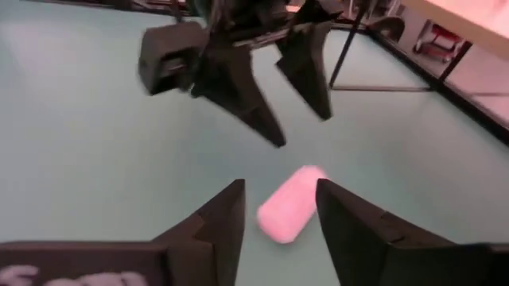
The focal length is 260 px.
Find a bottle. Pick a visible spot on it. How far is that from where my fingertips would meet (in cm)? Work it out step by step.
Where the fingertips would meet: pixel (280, 188), depth ≈ 10.9 cm
Bottle: pixel (290, 204), depth ≈ 18.6 cm
Ahead = object depth − fingertip depth = 18.6 − 10.9 = 7.7 cm
Right of the fingertips ≈ 1.5 cm
Down from the fingertips ≈ 2.5 cm
Straight-line distance = √(ahead² + right² + down²) = √(7.7² + 1.5² + 2.5²) = 8.2 cm
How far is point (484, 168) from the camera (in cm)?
30.2
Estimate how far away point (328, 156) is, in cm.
27.4
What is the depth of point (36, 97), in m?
0.27
